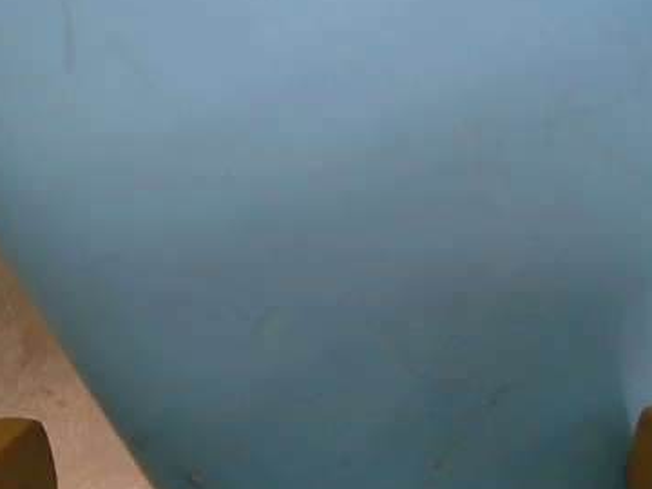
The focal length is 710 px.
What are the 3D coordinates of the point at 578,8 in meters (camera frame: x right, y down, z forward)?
(0.030, -0.028, 0.083)

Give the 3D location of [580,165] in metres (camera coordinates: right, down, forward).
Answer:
(0.031, -0.010, 0.085)

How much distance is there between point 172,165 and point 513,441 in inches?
2.08

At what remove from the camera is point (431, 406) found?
8.4 centimetres

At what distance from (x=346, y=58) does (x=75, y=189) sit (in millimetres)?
31

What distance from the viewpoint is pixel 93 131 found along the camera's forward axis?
6.8cm

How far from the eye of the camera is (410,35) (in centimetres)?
7.7

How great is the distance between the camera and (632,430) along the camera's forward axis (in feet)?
0.310

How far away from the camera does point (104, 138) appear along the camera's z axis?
6.9 cm

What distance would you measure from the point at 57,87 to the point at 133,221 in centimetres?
1.5

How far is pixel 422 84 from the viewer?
78mm

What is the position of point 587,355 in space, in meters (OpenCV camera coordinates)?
(0.033, 0.014, 0.090)

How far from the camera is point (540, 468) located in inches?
3.56

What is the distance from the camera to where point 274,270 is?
0.076m

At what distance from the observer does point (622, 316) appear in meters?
0.090

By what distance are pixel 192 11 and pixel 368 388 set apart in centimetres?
4.5

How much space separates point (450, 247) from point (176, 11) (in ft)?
0.130

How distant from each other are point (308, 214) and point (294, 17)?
21 millimetres
